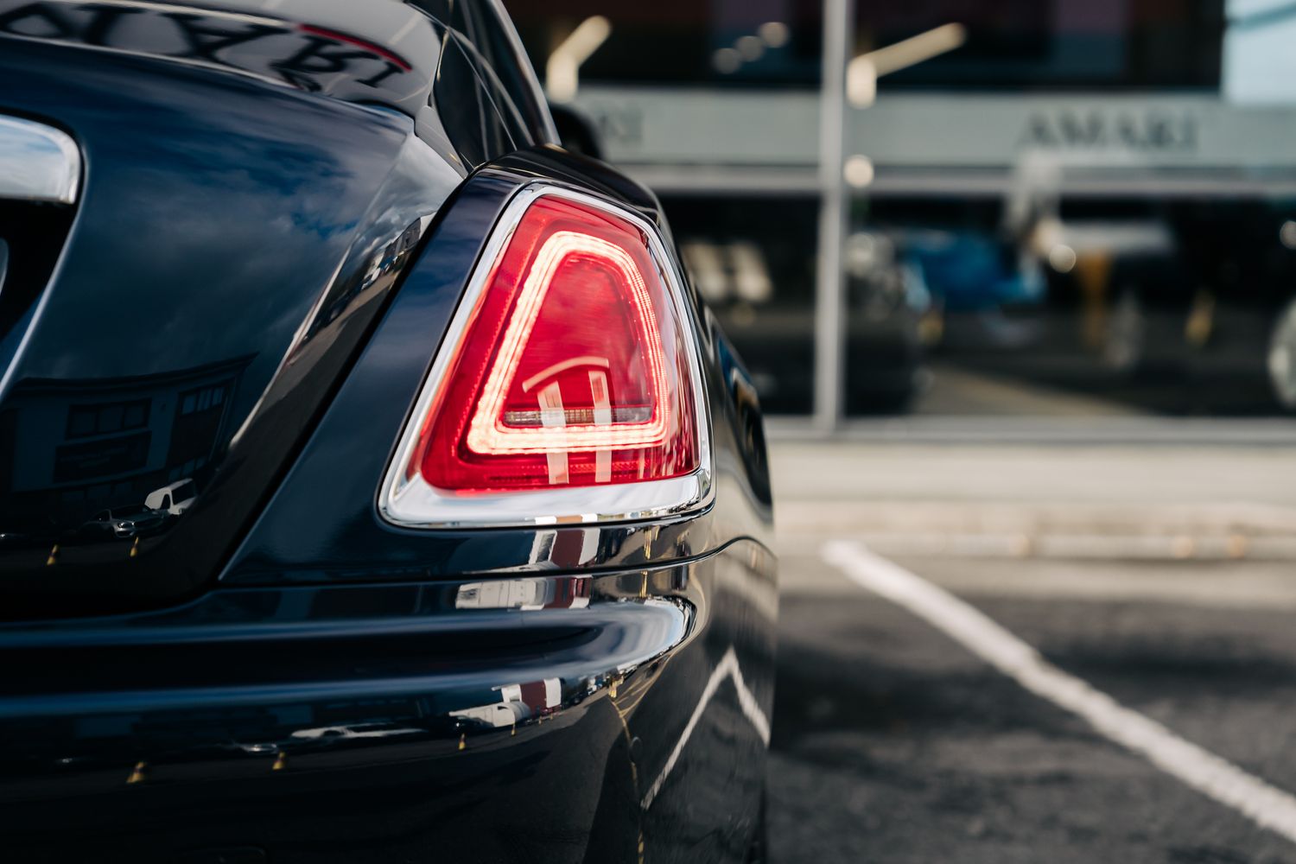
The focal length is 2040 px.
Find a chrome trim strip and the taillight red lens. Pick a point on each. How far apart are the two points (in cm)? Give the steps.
Chrome trim strip: at (544, 501), depth ≈ 195.6 cm
Taillight red lens: at (564, 365), depth ≈ 201.1 cm
Gap across the image ≈ 13.3 cm
Depth gap = 201.1 − 195.6 = 5.5 cm
Total distance = √(gap across the image² + depth gap²) = √(13.3² + 5.5²) = 14.4 cm
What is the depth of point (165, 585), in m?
1.864
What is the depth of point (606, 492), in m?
1.984
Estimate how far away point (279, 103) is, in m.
1.950
